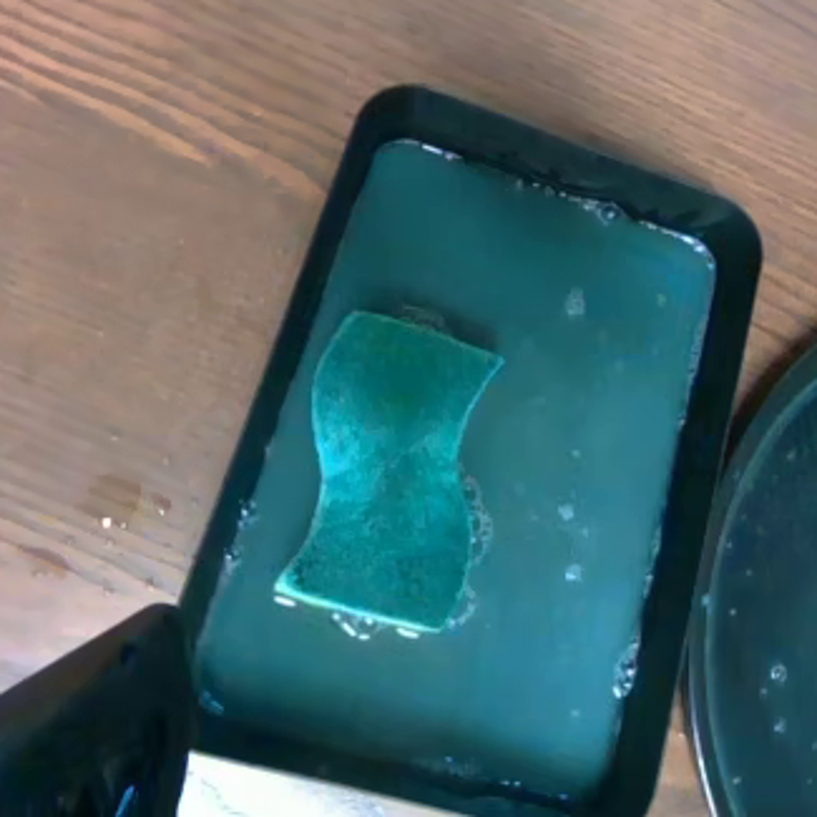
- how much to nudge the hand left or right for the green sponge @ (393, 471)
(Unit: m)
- Roughly 0.046 metres left.
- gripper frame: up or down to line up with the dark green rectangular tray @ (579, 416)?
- You'd move down.
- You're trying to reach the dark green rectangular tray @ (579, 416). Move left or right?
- Going by the photo, right.
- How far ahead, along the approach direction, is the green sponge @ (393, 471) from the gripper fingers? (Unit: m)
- The green sponge @ (393, 471): 0.197 metres.
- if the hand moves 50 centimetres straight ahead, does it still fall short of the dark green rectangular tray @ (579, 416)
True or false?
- False.
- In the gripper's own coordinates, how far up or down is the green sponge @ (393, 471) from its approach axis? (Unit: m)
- Move the gripper 0.105 metres down.
